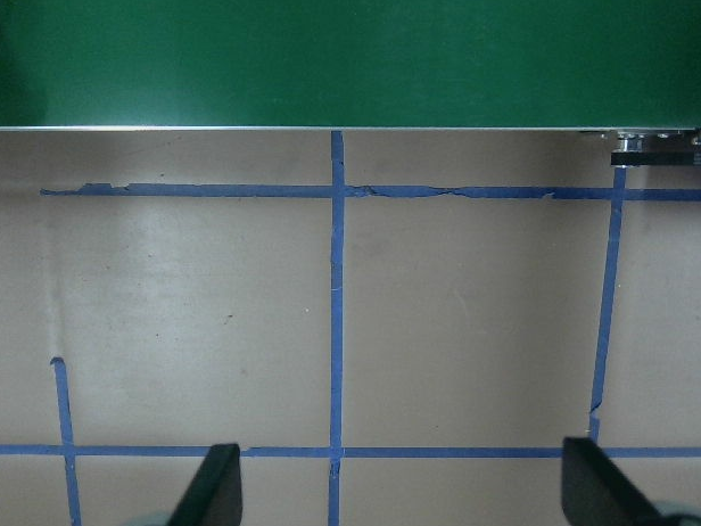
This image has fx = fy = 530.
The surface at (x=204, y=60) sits 35.2 centimetres from the camera.
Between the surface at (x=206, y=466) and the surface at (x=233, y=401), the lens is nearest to the surface at (x=206, y=466).
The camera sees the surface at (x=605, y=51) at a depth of 34.8 centimetres.
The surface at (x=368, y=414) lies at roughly 47.6 centimetres from the camera.
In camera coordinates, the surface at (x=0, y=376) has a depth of 47.4 centimetres.
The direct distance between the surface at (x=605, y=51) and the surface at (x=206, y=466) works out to 35.6 centimetres.
